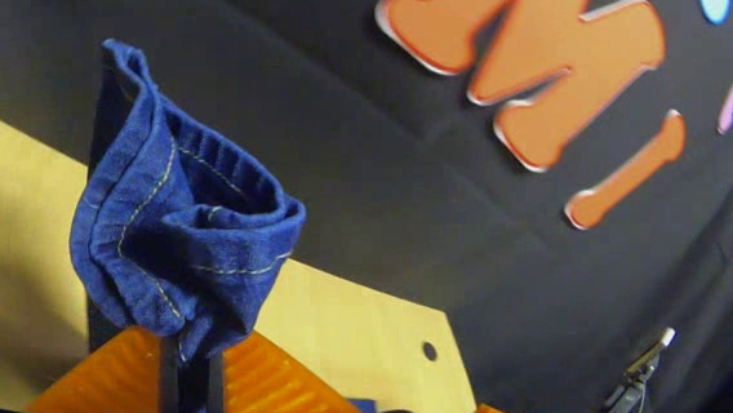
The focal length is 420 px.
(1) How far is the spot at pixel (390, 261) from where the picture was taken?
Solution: approximately 73.4 cm
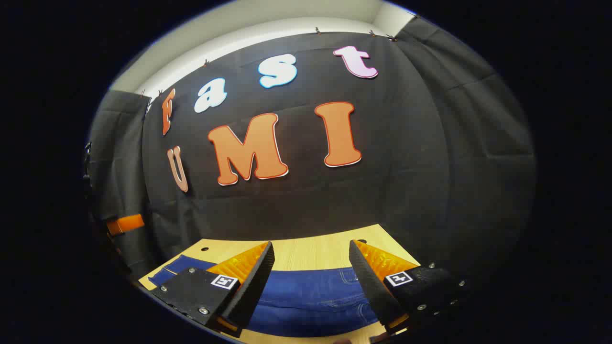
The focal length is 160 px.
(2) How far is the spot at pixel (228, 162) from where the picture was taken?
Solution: approximately 57.4 cm
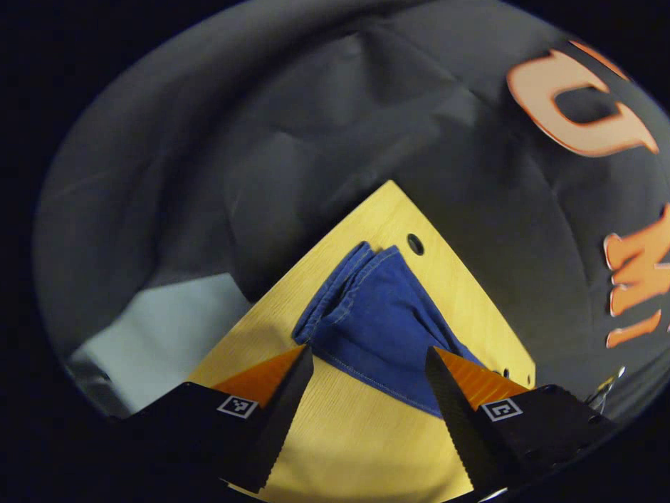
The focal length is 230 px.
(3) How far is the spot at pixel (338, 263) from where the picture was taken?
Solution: approximately 33.1 cm
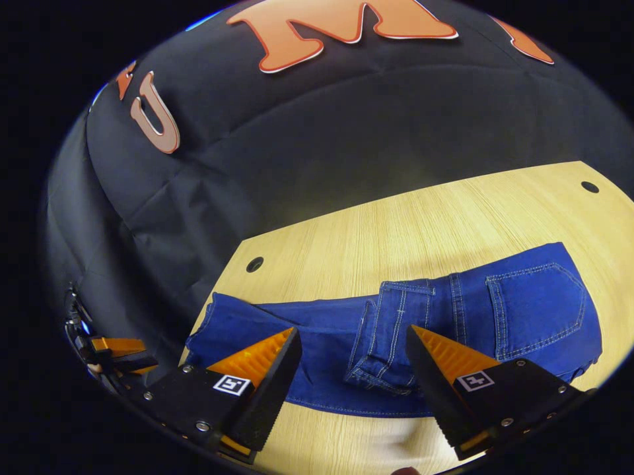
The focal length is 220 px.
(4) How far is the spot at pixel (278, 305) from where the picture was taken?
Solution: approximately 31.8 cm
